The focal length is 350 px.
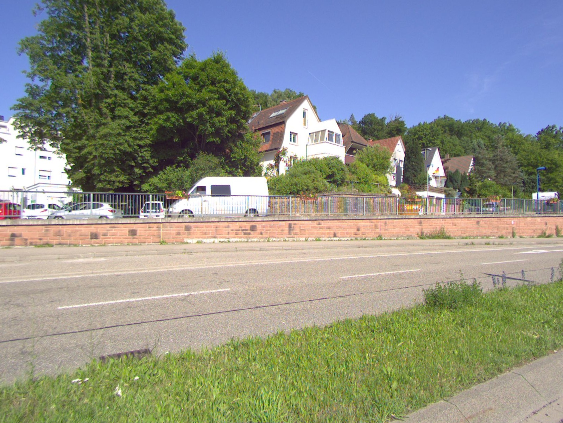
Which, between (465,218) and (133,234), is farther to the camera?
(465,218)

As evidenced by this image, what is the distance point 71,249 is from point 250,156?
20377 mm

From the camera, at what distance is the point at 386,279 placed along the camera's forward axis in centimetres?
805

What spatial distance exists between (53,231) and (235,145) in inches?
768

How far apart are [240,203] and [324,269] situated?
1030 cm

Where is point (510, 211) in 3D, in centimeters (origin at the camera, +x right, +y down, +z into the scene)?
(1561, 0, 2464)

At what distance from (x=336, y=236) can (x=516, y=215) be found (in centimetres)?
1486

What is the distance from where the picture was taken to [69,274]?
7.64 meters

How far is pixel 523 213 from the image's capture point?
25499 mm

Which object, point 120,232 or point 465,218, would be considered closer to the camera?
point 120,232

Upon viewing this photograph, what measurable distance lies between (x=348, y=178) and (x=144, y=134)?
56.7 feet

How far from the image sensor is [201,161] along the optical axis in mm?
23207

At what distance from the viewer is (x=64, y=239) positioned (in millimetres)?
12817

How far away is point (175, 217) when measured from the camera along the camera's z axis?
15.0 meters

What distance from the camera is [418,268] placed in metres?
9.71

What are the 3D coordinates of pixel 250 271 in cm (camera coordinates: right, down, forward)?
(-78, 143, 852)

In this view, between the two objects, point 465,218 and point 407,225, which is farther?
point 465,218

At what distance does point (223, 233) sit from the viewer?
635 inches

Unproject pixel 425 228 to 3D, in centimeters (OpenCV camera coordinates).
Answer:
(865, 102, 2145)

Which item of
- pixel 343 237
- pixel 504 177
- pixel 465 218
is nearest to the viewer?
pixel 343 237

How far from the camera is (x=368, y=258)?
11.5m

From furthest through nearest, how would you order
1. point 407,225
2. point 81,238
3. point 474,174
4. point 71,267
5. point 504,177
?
point 504,177 → point 474,174 → point 407,225 → point 81,238 → point 71,267

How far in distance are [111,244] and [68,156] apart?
1808 centimetres
